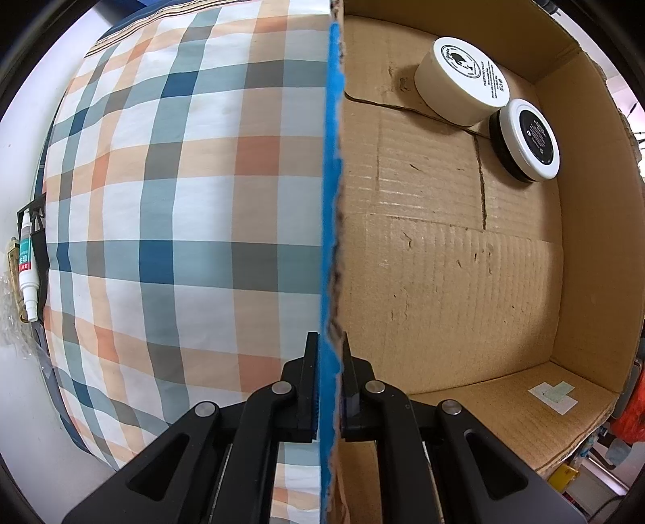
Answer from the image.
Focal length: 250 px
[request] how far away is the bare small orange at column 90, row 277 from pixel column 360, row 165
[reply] I don't see a bare small orange.
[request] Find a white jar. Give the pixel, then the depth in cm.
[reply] column 460, row 83, 10.3 cm
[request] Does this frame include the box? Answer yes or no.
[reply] yes
